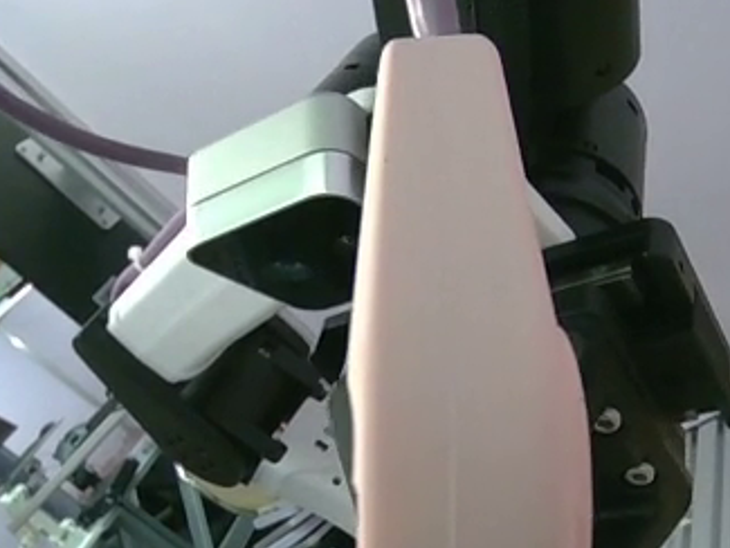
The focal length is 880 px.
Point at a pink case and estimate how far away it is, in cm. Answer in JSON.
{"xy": [468, 407], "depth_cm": 5.3}
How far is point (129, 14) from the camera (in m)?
0.71
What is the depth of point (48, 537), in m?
3.13
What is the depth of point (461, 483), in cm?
5.2
